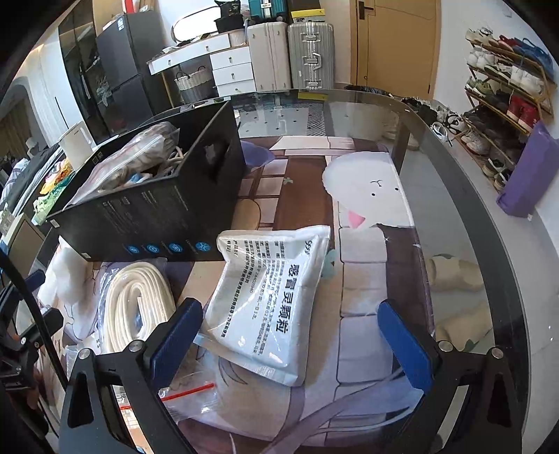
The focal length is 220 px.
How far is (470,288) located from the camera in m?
0.469

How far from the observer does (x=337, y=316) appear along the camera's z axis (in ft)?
0.380

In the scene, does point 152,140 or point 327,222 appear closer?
point 152,140

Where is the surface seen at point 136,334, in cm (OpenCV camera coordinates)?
(-9.2, 5.5, 9.5)

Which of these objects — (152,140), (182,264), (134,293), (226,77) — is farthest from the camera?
(226,77)

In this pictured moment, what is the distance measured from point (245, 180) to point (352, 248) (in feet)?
0.386

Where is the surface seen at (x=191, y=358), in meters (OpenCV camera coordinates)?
(-0.058, 0.069, 0.104)

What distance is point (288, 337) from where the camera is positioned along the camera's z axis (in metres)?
0.092

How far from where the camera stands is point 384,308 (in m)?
0.101

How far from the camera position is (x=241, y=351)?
94 millimetres

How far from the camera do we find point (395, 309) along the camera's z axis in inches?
3.63

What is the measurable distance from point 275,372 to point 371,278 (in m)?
0.081

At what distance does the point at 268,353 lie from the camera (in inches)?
3.55

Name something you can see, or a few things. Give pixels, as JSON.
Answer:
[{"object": "glass-topped table", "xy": [450, 195]}]

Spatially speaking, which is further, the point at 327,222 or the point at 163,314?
the point at 327,222

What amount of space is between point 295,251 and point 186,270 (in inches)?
3.33

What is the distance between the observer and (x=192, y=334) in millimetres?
92

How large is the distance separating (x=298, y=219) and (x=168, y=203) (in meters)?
0.094
